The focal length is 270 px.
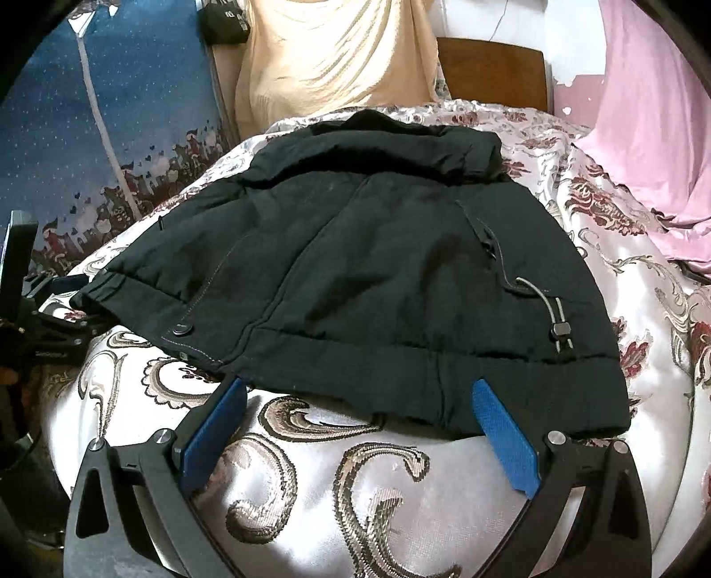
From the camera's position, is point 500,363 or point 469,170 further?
point 469,170

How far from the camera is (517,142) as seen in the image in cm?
58.0

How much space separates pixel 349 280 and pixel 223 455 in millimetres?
119

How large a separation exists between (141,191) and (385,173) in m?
0.994

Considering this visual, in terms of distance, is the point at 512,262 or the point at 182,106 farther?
the point at 182,106

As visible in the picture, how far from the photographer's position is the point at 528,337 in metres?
0.134

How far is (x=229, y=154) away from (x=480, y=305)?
2.686 feet

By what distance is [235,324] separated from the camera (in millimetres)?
158

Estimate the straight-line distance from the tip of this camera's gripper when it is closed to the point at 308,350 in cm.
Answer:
3.2

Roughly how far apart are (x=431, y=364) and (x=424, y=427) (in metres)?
0.032

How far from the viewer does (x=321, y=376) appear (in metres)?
0.131

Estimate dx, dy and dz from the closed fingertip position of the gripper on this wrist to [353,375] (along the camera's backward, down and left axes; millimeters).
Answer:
(-2, 0, 3)

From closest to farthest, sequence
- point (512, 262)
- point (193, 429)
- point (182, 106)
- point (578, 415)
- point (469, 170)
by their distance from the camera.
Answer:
point (193, 429) → point (578, 415) → point (512, 262) → point (469, 170) → point (182, 106)

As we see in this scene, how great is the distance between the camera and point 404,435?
0.109 m

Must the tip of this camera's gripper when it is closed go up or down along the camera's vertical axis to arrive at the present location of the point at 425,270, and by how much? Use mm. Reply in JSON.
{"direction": "up", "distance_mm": 55}

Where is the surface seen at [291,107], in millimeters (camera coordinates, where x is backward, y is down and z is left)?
(-1108, -988, 336)

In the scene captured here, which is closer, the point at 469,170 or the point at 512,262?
the point at 512,262

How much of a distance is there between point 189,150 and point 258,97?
0.504m

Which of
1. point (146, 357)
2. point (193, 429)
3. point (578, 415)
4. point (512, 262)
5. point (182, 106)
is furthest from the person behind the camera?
point (182, 106)

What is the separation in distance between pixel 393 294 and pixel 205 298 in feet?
0.433

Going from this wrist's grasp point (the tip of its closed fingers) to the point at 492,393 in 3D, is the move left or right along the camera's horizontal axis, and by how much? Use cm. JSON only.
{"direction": "right", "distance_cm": 5.1}

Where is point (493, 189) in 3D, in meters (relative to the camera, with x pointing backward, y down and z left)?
(-0.306, -0.147, -0.179)

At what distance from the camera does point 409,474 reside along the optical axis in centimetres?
8.7

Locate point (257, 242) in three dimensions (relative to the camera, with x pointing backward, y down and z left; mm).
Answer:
(-208, -47, 81)

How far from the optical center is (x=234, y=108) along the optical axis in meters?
1.176

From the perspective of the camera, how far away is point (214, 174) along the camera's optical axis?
1.799ft

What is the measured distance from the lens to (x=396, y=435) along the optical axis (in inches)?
4.28
